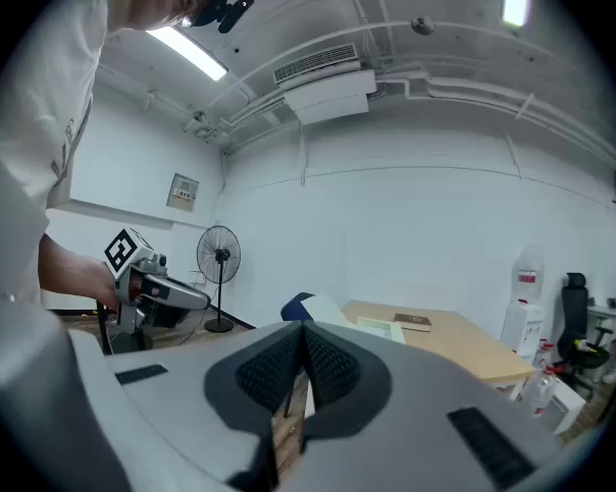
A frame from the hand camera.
### distance camera the point at column 449, row 256
Give it in m. Just the number.
1.10

### What is the depth value of the point at column 426, row 248, in m? Just the number.
1.20

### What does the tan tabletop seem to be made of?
Wood

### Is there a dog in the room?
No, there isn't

### Is the camera more than 2 metres away from the box at column 377, row 329?
no

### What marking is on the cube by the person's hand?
A black and white square marker

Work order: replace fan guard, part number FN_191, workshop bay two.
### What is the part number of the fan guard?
FN_191

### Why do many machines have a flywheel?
A flywheel stores rotational energy and helps keep the machine's speed steady.

